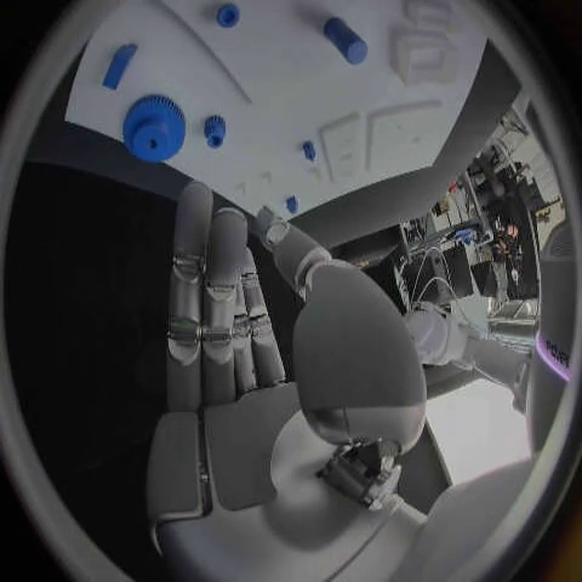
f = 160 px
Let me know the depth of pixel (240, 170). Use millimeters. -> 191 mm
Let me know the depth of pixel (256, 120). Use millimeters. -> 131 mm
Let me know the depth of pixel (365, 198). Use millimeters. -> 348 mm
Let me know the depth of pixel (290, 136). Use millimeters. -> 160 mm
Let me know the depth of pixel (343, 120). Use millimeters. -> 143 mm
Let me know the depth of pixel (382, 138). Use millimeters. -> 167 mm
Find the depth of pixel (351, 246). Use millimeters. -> 1275 mm
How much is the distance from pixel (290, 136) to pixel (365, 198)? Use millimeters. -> 269 mm
